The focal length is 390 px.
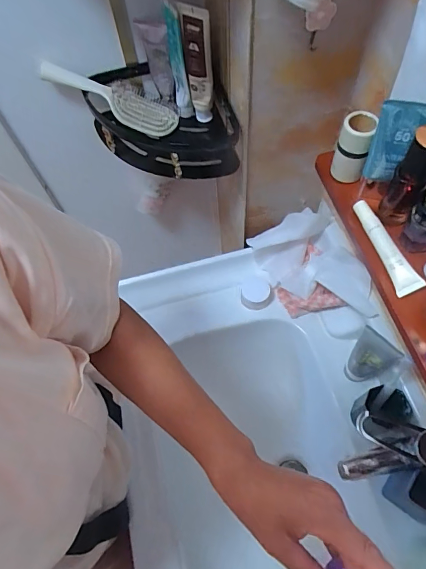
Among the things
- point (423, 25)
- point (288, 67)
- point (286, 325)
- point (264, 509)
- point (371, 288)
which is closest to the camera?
point (264, 509)

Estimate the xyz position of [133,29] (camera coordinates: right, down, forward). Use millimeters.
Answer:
(-122, -389, 590)

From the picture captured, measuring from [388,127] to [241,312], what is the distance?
41.3 cm

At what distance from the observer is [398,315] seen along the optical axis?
0.41m

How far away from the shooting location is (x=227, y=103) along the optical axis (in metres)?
0.57

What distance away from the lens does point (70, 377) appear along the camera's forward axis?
0.983 feet

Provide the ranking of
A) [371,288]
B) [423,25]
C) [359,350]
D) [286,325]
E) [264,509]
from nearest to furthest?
[264,509] → [423,25] → [359,350] → [371,288] → [286,325]

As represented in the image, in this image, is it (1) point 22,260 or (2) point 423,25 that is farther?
(2) point 423,25

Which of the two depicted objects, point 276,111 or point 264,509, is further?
point 276,111

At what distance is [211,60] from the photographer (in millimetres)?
568

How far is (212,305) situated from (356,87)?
1.366 feet

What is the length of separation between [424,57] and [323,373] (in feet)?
1.57

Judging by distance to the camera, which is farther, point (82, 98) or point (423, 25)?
point (82, 98)

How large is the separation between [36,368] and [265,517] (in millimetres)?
204

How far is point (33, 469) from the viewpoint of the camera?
10.87 inches

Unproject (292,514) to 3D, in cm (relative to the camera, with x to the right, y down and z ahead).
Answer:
(5.9, 16.9, 28.3)

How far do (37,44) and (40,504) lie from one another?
0.59 m

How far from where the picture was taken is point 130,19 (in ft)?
1.90

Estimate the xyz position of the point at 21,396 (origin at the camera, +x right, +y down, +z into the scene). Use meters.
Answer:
(-0.129, 0.075, 0.259)

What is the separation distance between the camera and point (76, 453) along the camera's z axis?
1.019 feet

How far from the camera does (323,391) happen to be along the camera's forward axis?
67.1cm

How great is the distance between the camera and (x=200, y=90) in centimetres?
60.8

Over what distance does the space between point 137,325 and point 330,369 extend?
390 millimetres
